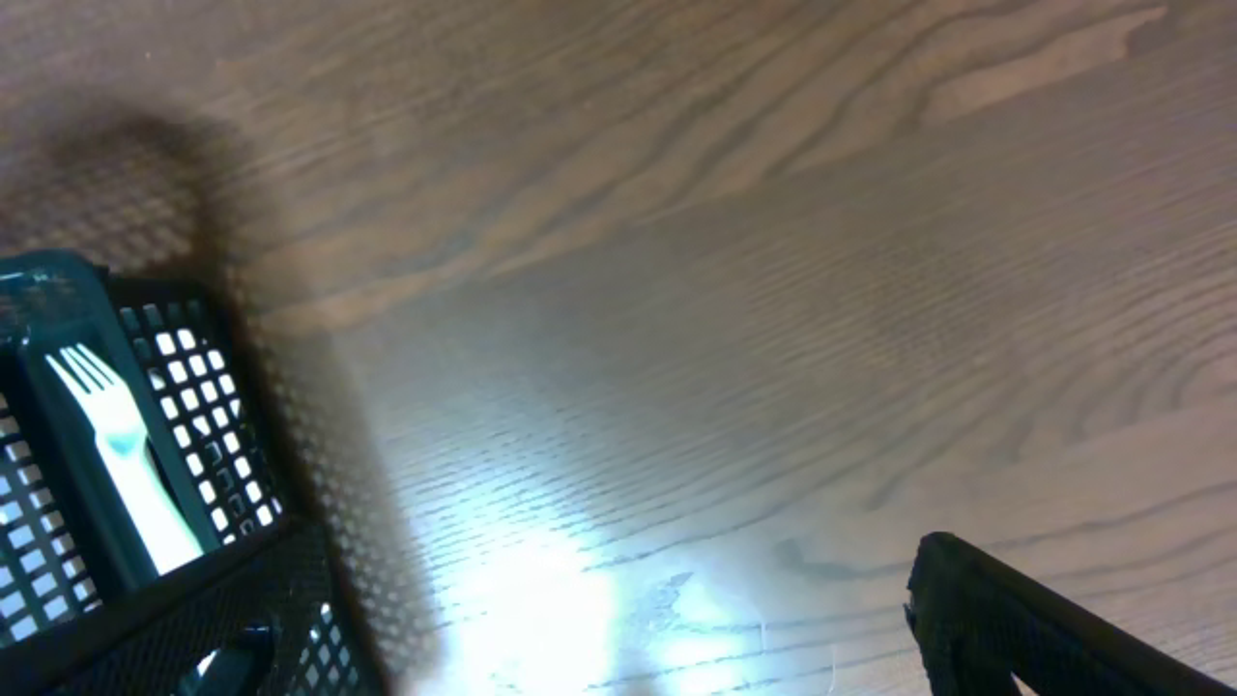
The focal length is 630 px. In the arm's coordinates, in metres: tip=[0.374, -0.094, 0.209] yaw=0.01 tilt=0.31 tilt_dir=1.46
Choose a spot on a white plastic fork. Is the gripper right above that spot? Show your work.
White plastic fork: at (101, 393)
Where the gripper would land: (598, 360)
Offset right in the picture ≈ -0.235 m
Offset up in the picture ≈ -0.013 m
Picture right, in the arm's axes = (cos(yaw), sin(yaw)) = (cos(0.01), sin(0.01)) = (1.000, 0.010)
Picture up, in the arm's axes = (-sin(yaw), cos(yaw)) = (-0.010, 1.000)
Move = offset right × picture right + offset up × picture up = -0.235 × (1.000, 0.010) + (-0.013) × (-0.010, 1.000) = (-0.235, -0.015) m
New position = tip + move = (0.374, -0.094) + (-0.235, -0.015) = (0.139, -0.109) m
Length of the move = √((-0.235)² + (-0.015)²) = 0.235 m
Lined up (within 0.02 m)? 0.235 ≥ 0.02, so no
